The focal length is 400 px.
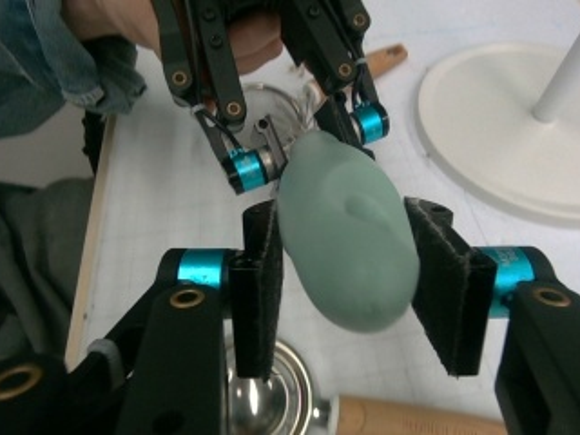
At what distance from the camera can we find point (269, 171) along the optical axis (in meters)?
0.156

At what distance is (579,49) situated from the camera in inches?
10.52

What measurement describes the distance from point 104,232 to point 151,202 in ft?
0.130

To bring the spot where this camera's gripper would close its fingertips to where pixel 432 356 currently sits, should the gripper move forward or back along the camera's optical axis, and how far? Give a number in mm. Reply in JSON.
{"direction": "forward", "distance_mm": 118}

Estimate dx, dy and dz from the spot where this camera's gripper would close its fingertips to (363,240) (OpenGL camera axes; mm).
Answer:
(1, 2, 37)

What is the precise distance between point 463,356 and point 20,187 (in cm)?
47.6

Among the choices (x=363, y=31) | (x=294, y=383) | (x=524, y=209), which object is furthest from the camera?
(x=524, y=209)

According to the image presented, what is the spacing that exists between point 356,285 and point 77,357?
9.25 inches

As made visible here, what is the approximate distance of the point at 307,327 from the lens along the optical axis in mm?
243

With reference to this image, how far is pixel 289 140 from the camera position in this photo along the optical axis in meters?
0.320

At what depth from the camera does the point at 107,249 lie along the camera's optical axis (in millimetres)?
281

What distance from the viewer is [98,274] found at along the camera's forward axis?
10.67 inches

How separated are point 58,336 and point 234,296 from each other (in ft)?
1.095

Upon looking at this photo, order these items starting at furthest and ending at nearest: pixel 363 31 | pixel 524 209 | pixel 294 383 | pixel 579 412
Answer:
1. pixel 524 209
2. pixel 294 383
3. pixel 363 31
4. pixel 579 412

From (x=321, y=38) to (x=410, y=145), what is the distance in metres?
0.188

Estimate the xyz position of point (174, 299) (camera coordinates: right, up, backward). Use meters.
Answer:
(-0.020, -0.014, -0.068)

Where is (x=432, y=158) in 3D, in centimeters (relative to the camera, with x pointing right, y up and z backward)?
(11.5, 4.7, -31.3)

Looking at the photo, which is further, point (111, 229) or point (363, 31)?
point (111, 229)

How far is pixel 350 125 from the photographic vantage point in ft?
0.518

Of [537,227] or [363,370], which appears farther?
[537,227]

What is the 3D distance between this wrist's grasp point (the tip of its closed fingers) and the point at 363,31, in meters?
0.099

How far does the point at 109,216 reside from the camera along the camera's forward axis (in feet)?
0.975

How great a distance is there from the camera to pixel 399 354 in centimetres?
23.1

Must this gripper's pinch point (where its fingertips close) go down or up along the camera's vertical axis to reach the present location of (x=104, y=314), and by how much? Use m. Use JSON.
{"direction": "down", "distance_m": 0.056}

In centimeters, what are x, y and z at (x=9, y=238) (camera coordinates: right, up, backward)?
(-26.0, -1.9, -37.2)

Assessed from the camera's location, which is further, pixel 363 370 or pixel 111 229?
pixel 111 229

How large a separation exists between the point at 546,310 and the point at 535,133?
1.009ft
